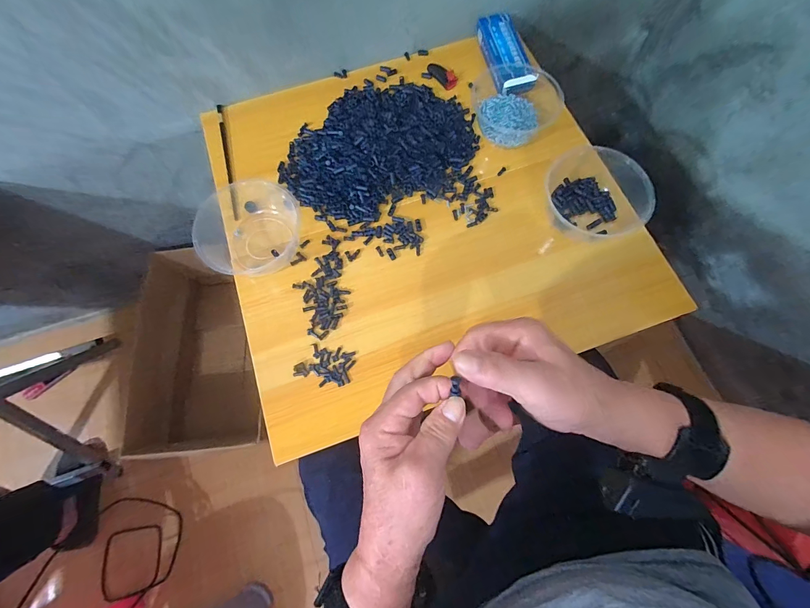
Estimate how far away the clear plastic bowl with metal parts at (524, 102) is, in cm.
56.4
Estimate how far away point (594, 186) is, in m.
0.467
